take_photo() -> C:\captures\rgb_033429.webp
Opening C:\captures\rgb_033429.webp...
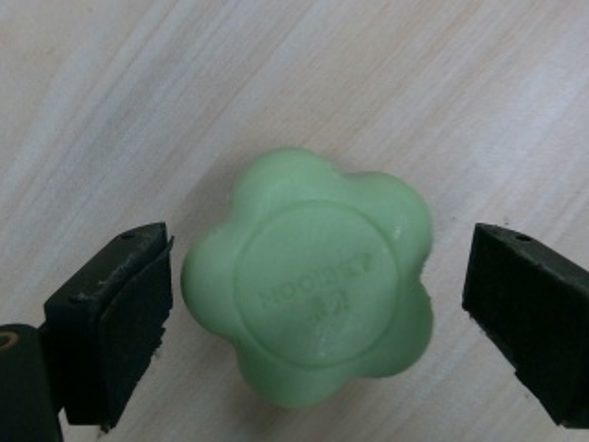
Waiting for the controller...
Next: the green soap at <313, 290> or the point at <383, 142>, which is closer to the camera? The green soap at <313, 290>
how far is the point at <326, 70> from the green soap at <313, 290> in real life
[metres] 0.071 m
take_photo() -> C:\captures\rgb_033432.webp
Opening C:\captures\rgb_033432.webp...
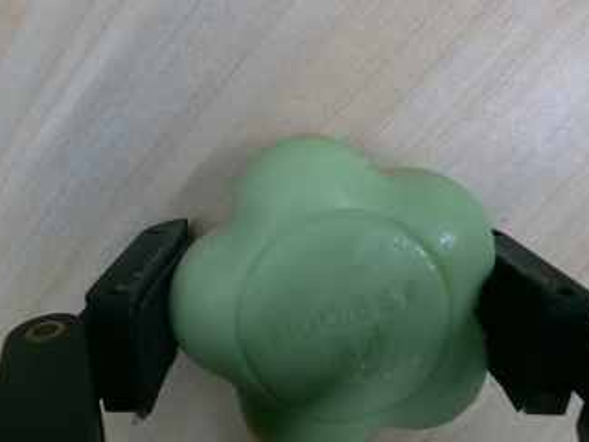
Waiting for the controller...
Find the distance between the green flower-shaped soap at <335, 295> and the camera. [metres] 0.068 m
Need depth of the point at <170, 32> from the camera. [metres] 0.098 m
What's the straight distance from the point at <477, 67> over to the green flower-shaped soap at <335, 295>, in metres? 0.072 m
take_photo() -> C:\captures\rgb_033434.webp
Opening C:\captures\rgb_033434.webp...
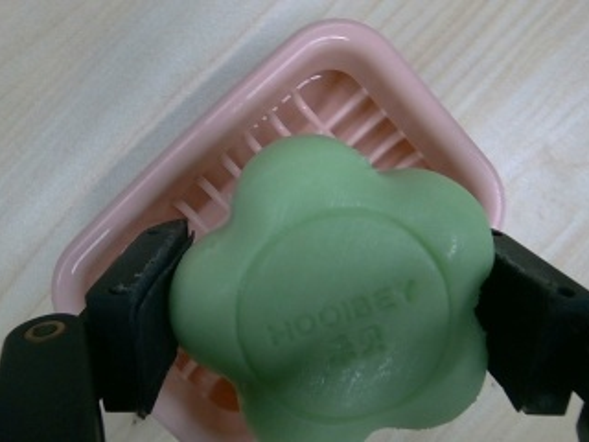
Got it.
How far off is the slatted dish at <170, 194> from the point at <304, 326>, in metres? 0.063 m
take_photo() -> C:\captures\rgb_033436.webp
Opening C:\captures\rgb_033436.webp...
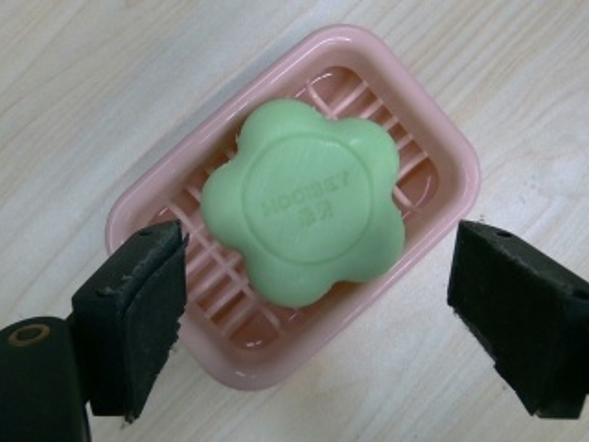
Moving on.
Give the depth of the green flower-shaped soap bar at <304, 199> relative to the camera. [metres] 0.117 m
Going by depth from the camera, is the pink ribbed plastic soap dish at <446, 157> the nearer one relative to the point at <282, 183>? No
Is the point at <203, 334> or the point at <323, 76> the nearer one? The point at <203, 334>
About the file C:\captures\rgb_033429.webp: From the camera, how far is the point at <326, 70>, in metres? 0.125 m
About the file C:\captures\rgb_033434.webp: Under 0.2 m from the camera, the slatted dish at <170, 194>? Yes
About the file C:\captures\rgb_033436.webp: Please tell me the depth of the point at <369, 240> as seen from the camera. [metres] 0.118 m
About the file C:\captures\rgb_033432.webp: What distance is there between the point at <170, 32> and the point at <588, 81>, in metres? 0.106 m
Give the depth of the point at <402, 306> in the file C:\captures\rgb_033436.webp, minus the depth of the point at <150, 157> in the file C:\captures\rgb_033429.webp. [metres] 0.049 m
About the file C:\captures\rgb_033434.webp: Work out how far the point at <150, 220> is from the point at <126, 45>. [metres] 0.064 m
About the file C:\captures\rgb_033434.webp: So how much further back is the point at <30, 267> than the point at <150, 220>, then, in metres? 0.021 m
